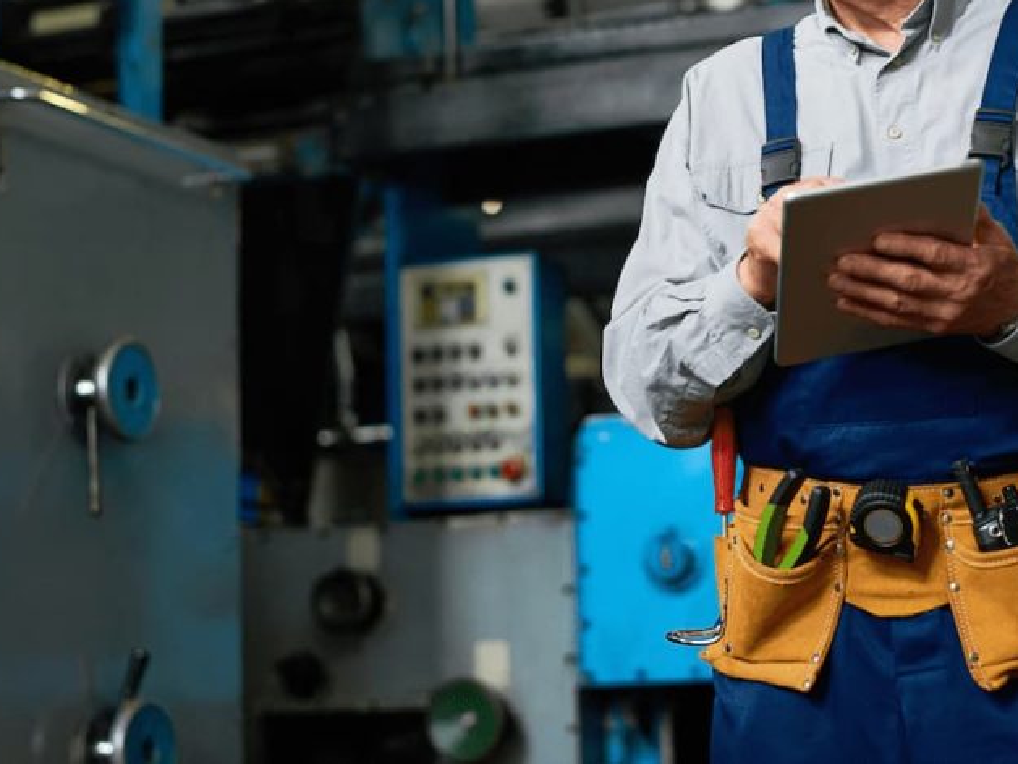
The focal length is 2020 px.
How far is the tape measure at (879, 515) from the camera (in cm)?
198.7
